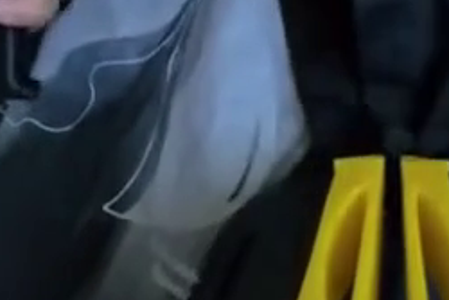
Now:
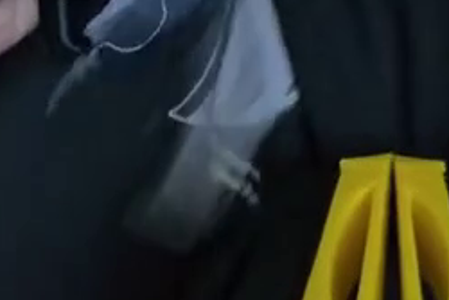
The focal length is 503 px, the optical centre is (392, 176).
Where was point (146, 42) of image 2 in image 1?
[74, 123]
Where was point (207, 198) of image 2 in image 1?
out of view
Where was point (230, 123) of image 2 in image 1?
[171, 227]
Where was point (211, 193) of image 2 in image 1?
out of view
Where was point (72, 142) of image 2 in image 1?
out of view
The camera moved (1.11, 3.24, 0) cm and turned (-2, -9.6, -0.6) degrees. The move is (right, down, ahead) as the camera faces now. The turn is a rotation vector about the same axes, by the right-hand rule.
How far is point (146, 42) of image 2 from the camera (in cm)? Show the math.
In image 1: (74, 123)
Lens distortion: too large to triangulate
Depth ≈ 22.4 cm
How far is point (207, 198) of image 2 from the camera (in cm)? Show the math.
In image 1: out of view, so can't triangulate
Depth ≈ 18.7 cm
